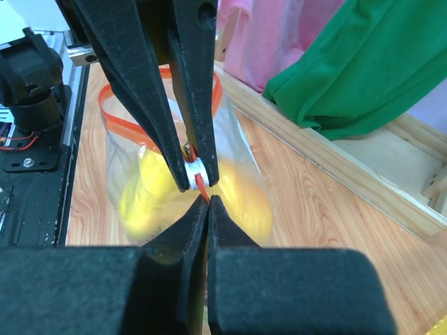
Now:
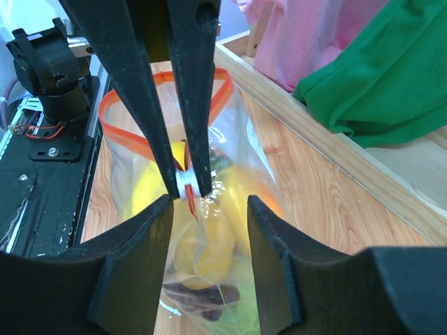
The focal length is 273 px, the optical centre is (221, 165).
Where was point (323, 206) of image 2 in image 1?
[298, 197]
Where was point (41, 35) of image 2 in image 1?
[10, 45]
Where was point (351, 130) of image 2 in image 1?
[318, 125]
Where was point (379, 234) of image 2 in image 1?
[350, 218]
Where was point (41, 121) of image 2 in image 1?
[13, 132]
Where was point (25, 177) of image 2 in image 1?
[1, 190]
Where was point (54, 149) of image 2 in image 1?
[29, 160]
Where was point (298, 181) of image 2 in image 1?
[273, 175]
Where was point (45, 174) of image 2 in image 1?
[21, 186]
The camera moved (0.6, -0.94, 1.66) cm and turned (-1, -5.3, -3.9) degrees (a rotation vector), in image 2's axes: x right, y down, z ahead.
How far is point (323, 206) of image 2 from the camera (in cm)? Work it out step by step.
Match in image 1: (298, 197)
Lens distortion: small
Corrected for the turn = (298, 197) rotated by (1, 5.3, 3.9) degrees = (324, 199)
Shift in y = 199 - 206 = -7 px, too small to triangulate
Depth by eye ≈ 41.9 cm
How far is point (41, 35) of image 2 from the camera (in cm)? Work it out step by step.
Match in image 1: (10, 45)
Lens distortion: small
Corrected for the turn = (10, 45) rotated by (1, 5.3, 3.9) degrees = (54, 34)
Shift in x = 54 - 41 = 13 px
Pixels from centre = 54 - 221 = -167 px
Depth = (focal length * move right - pixels from centre * move ahead) / shift = (273 * 0.6 - (-167) * 1.66) / 13 = (163.8 - (-277.22)) / 13 = 441.02 / 13 = 33.9 cm
